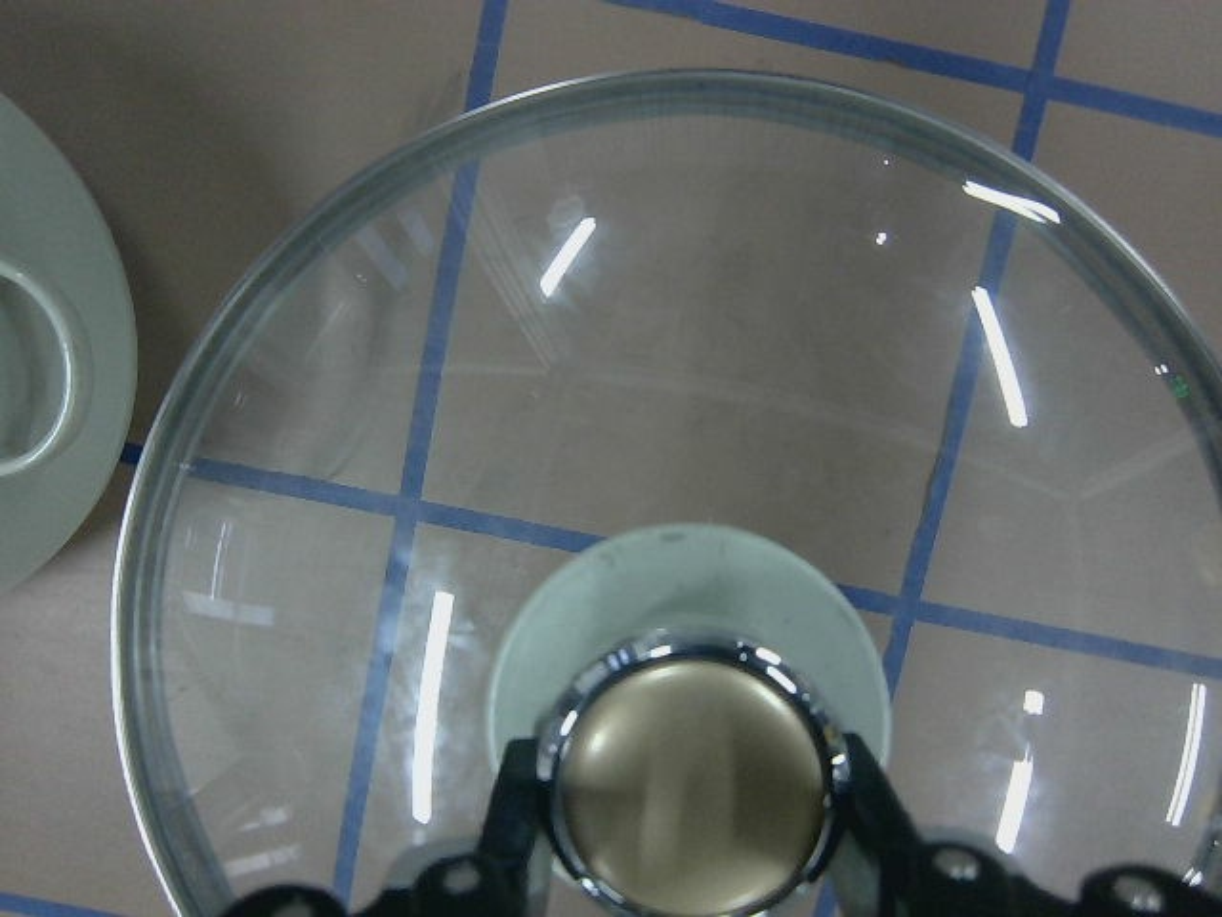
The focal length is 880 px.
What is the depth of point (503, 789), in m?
0.136
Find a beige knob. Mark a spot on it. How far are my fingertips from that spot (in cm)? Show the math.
Where the fingertips would meet: at (682, 784), depth ≈ 16.0 cm
Beige knob: at (690, 778), depth ≈ 13.8 cm
Forward = object depth - fingertip depth = 13.8 - 16.0 = -2.2 cm
Right of the fingertips ≈ 0.0 cm
Down from the fingertips ≈ -0.9 cm
Distance = √(forward² + right² + down²) = √((-2.2)² + 0.0² + (-0.9)²) = 2.4 cm
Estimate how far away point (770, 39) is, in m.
0.382
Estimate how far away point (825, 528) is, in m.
0.410
